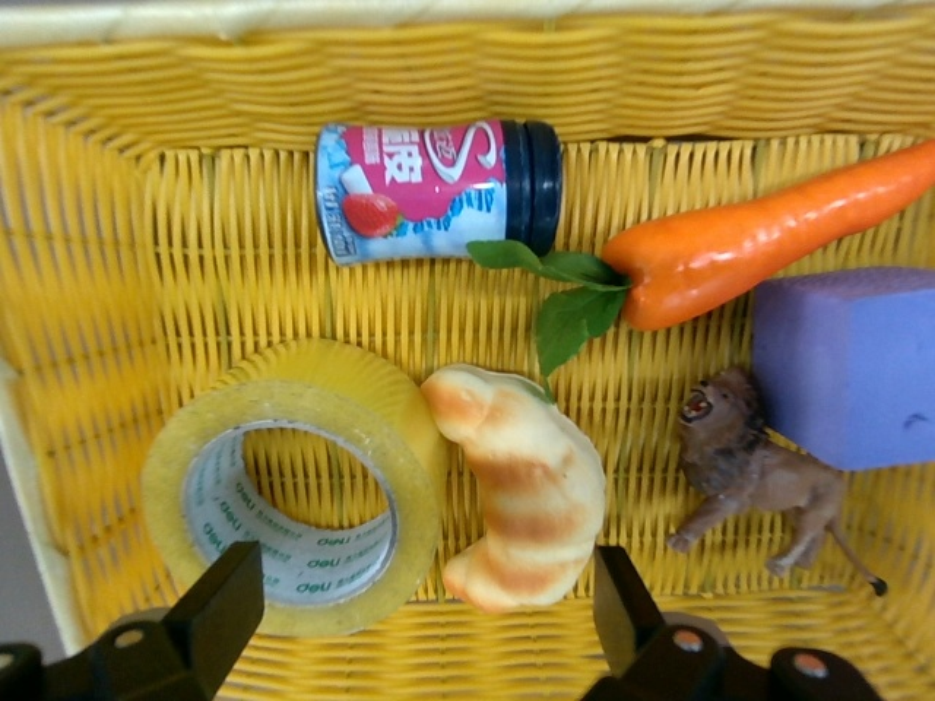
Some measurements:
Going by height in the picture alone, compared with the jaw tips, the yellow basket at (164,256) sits higher.
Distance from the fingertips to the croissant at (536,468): 0.066 metres.
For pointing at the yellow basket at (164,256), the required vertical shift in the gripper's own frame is up.
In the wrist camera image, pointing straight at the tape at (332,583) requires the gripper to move down.
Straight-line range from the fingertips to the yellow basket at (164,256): 0.166 metres.
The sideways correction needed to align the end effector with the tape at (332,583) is 0.045 metres to the left.
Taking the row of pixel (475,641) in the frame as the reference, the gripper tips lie above it.
